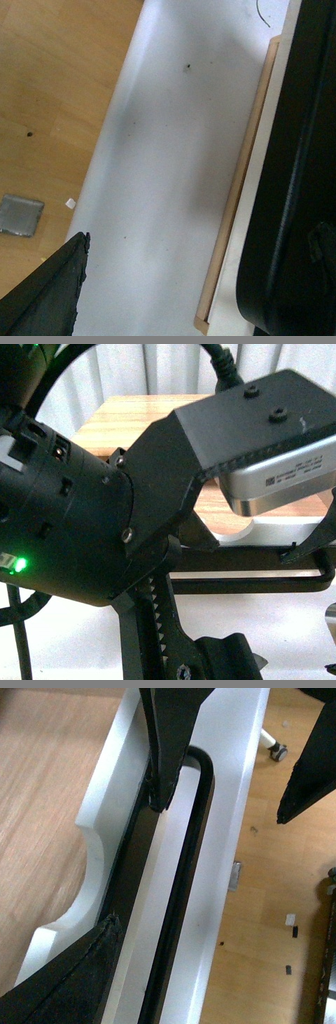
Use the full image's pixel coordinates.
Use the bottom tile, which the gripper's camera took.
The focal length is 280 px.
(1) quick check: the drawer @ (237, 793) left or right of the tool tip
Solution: right
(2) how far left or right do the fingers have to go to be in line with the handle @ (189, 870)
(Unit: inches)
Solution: 0.6 inches to the left
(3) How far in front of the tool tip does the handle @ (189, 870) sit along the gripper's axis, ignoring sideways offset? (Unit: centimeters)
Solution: approximately 3.8 centimeters
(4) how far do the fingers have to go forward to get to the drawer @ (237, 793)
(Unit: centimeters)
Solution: approximately 23.9 centimeters
